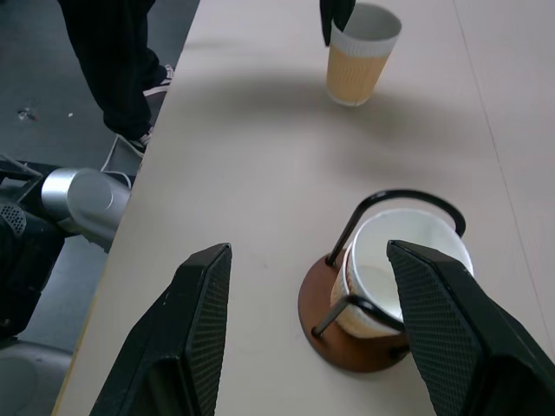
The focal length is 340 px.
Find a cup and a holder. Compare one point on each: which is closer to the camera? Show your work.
Cup: pixel (361, 48), depth ≈ 32.4 cm
Holder: pixel (349, 353), depth ≈ 27.0 cm
Depths: 27.0 < 32.4
Closer: holder
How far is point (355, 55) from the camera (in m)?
0.333
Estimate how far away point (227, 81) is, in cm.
42.6
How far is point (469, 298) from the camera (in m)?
0.070
